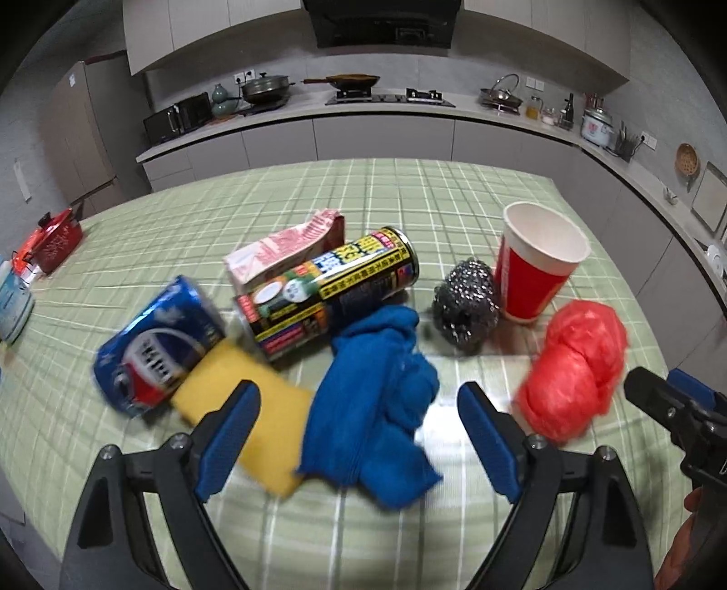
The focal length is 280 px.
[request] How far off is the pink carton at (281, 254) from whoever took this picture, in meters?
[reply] 0.203 meters
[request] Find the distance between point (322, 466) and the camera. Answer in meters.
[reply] 0.131 meters
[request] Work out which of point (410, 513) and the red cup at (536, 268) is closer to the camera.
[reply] point (410, 513)
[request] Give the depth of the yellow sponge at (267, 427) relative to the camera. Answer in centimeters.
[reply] 15.0 centimeters
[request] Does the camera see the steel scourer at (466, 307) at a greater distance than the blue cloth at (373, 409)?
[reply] yes
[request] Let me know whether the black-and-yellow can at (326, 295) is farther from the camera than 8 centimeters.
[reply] yes
